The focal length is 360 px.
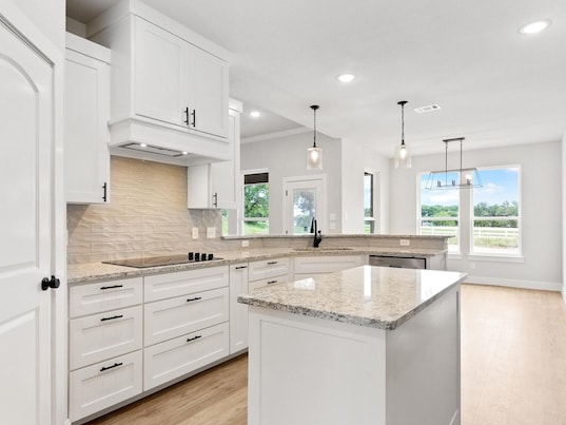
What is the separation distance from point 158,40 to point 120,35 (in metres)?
0.24

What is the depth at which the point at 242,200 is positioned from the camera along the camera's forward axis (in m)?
7.04

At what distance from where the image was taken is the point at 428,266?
12.5ft

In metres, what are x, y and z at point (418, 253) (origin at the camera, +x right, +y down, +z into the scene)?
(1.49, 0.45, 3.93)

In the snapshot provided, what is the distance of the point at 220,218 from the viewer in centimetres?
390

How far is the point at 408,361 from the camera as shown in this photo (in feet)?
4.34

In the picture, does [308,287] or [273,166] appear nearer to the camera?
[308,287]

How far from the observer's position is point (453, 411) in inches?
78.1

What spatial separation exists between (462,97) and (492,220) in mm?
3712

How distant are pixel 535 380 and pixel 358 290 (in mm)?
2193

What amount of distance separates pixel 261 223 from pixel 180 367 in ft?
14.5

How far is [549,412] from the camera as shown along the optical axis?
2.26 m

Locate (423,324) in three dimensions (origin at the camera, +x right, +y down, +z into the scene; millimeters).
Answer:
(589, 470, 1498)

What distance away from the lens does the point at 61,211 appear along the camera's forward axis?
1899mm

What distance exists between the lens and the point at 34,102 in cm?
170

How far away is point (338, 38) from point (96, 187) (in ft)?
6.96

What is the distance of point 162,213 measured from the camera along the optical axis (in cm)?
331

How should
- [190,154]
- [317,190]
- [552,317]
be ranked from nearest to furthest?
[190,154] < [552,317] < [317,190]

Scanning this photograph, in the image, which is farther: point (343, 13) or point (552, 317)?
point (552, 317)

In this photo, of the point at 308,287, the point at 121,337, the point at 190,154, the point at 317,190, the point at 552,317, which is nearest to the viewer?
the point at 308,287

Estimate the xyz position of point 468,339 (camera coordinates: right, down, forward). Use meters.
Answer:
(1.94, 1.32, 3.72)

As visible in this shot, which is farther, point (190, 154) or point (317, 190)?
point (317, 190)

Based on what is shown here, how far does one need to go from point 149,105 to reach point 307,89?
198 cm
